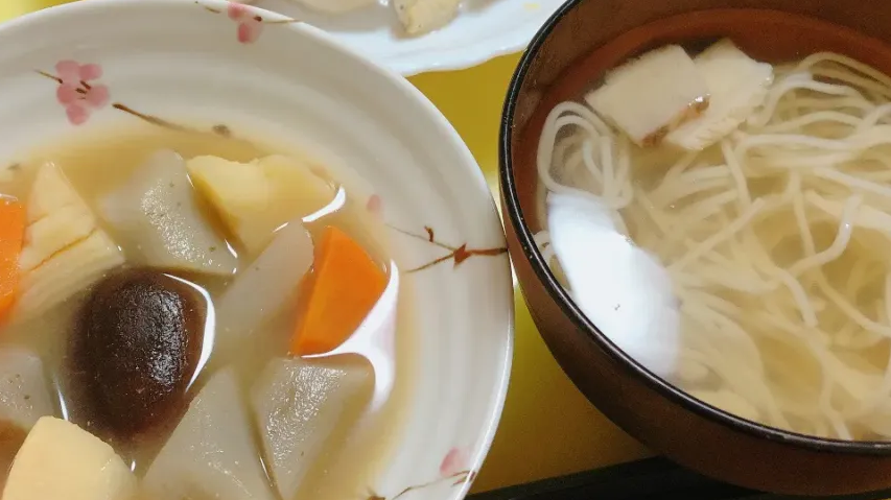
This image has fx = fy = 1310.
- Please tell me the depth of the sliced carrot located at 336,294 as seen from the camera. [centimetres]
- Looks like 27.0cm.
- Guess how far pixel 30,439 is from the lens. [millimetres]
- Approximately 244mm.
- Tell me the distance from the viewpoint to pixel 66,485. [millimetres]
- Roughly 244mm from the viewpoint.
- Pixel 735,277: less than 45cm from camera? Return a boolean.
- True
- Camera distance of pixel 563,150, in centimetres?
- 27.7cm, roughly.
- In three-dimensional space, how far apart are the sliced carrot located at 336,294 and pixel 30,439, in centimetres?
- Roughly 6.6cm in a straight line.
